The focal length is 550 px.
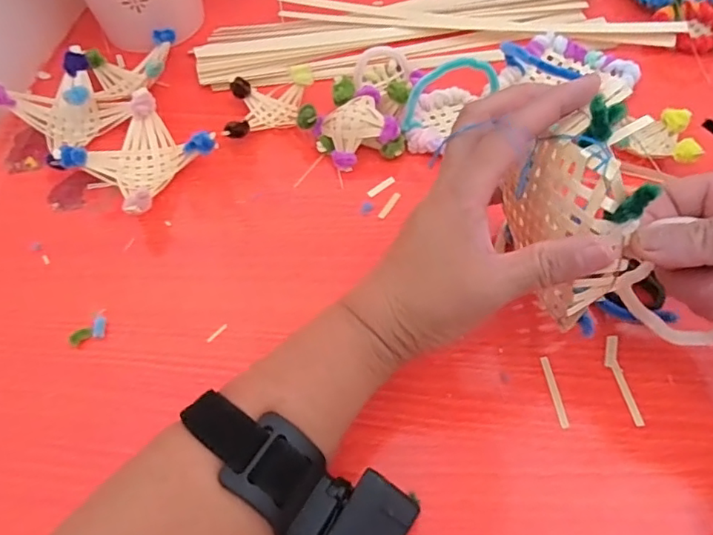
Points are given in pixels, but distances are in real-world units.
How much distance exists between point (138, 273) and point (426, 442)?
0.22 metres

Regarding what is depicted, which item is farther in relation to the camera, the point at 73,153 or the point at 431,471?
the point at 73,153

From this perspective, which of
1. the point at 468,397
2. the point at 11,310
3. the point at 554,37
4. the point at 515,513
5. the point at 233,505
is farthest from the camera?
the point at 554,37

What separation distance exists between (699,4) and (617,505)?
436 mm

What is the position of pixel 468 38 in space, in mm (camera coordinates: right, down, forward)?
(96, -196, 474)

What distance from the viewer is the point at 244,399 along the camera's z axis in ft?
0.80

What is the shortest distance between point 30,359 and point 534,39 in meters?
0.44

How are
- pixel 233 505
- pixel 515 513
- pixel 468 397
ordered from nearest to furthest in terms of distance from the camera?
pixel 233 505, pixel 515 513, pixel 468 397

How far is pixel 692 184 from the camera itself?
0.858 ft

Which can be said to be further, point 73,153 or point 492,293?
point 73,153

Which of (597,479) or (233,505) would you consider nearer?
(233,505)

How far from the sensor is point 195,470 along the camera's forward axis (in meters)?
0.22

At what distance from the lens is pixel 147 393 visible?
0.32m

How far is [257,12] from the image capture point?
0.52 meters

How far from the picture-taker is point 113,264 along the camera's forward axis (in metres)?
0.38

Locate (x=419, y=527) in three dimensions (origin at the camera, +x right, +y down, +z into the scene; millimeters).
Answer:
(30, 126, 270)

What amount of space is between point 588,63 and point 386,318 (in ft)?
1.07

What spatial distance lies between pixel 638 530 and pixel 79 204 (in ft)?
1.33

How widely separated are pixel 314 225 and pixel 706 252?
23.0cm

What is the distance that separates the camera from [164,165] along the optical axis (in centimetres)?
42.4

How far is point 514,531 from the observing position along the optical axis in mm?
268

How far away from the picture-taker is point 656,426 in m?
0.29

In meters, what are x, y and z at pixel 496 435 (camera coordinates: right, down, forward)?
(0.075, 0.089, 0.295)
